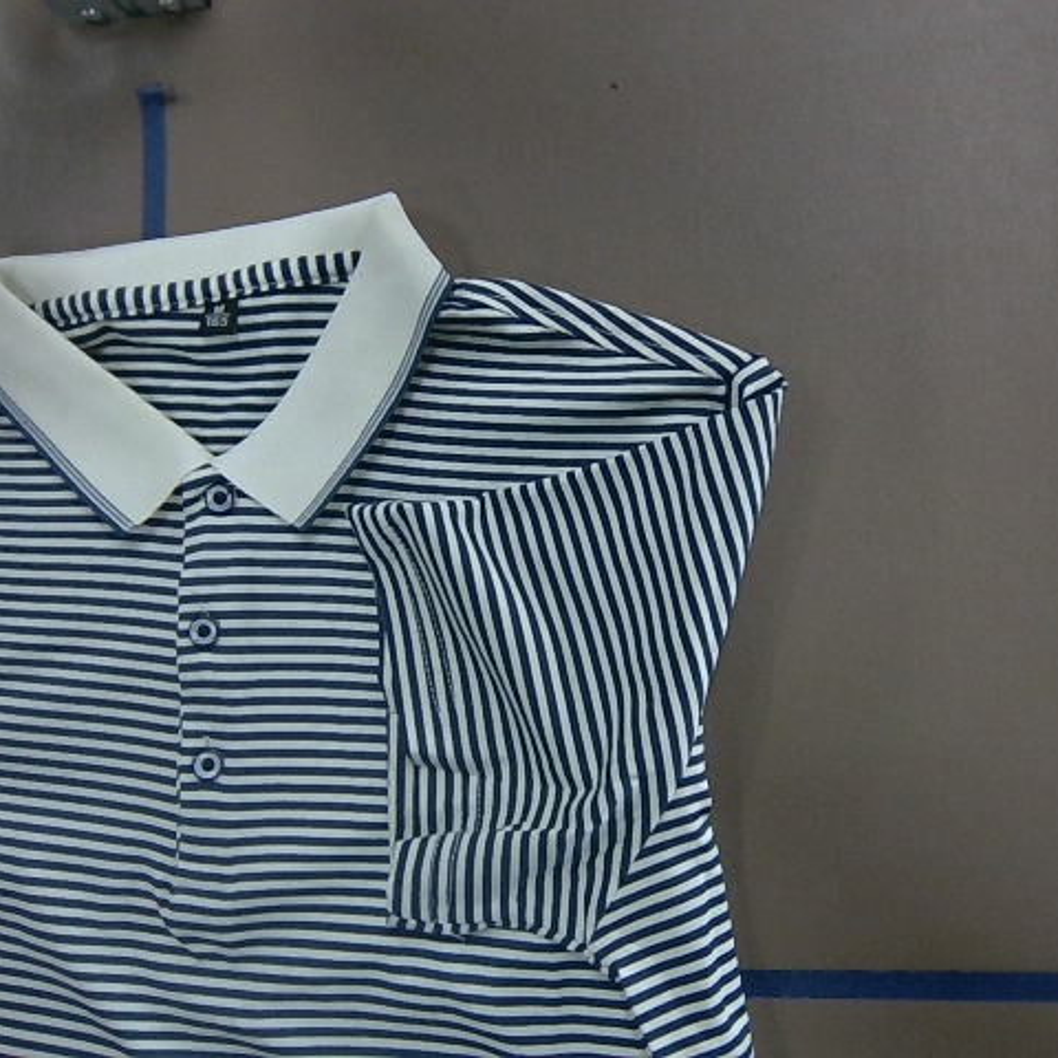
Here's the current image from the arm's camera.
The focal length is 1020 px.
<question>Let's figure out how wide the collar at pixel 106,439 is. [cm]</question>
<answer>10.1 cm.</answer>
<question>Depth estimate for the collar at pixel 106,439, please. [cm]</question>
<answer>38.7 cm.</answer>
